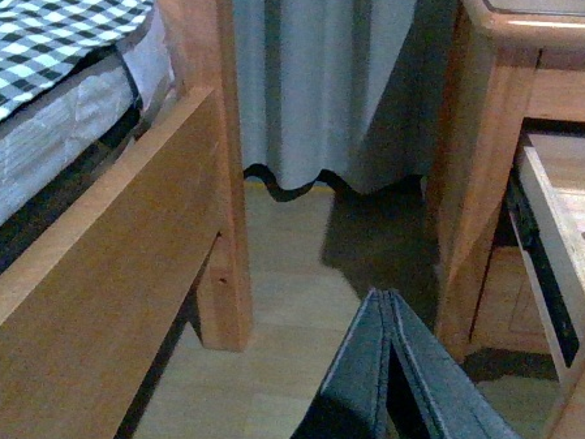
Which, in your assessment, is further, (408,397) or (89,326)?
(89,326)

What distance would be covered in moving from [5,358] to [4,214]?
8.3 centimetres

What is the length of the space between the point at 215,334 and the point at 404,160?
50.9cm

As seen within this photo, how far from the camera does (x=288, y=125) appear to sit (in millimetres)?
961

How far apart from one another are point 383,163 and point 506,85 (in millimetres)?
596

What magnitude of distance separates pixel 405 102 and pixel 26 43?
69.7cm

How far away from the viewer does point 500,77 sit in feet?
1.33

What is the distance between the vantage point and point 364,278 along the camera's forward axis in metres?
0.88

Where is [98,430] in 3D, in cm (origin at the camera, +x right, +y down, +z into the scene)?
(-12.4, 13.5, 34.7)

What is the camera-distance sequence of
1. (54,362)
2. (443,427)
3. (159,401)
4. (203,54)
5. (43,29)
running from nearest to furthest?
(443,427) → (54,362) → (43,29) → (203,54) → (159,401)

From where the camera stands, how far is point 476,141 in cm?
45.4

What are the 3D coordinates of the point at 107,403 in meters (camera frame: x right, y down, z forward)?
(-0.121, 0.121, 0.356)

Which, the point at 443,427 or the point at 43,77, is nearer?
the point at 443,427

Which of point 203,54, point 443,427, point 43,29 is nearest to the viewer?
point 443,427

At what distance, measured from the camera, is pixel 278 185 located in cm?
113.9

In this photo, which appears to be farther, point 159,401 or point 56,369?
point 159,401

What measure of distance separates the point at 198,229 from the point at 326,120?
552 mm

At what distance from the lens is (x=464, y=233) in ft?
1.63

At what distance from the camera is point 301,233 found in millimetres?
999

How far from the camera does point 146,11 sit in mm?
423

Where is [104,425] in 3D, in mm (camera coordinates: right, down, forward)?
(-122, 135, 354)

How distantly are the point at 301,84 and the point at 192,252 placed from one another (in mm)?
511

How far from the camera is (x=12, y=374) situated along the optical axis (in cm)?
25.8
